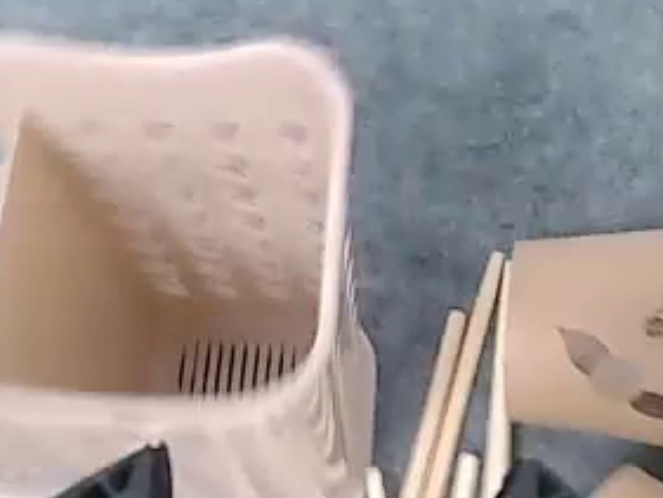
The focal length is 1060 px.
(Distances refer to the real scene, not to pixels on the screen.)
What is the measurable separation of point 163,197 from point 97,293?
4.7cm

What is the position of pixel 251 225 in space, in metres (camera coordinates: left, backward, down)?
(0.021, -0.275, -0.006)

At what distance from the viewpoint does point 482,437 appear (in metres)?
0.334

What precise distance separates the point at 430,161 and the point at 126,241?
4.64 inches

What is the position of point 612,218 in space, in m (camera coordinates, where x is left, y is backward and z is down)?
(-0.091, -0.355, -0.010)

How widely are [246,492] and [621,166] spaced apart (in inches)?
6.83

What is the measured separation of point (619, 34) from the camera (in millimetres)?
377

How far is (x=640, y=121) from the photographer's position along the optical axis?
36.6 cm

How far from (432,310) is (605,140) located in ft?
0.267

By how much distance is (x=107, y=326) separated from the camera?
307 millimetres

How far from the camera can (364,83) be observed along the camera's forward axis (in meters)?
0.380

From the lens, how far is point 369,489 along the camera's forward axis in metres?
0.327

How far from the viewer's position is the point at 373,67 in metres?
0.381

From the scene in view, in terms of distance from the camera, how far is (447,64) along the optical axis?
37.9cm

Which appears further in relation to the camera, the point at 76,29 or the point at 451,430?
the point at 76,29

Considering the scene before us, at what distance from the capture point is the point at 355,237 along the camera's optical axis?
360mm

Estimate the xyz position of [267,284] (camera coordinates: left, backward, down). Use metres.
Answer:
(0.019, -0.315, 0.011)

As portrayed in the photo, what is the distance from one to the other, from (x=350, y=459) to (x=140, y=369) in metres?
0.080

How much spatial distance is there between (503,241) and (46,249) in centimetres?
15.9
